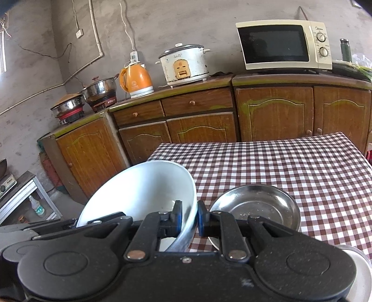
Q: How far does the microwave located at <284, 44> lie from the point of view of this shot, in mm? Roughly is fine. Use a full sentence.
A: The picture puts the microwave located at <284, 44> at a depth of 562 mm.
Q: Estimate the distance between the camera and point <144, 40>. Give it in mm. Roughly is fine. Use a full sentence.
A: The camera sees point <144, 40> at a depth of 1130 mm.
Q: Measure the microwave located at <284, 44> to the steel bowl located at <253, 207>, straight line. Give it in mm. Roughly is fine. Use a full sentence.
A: The steel bowl located at <253, 207> lies at a distance from the microwave located at <284, 44> of about 732 mm.
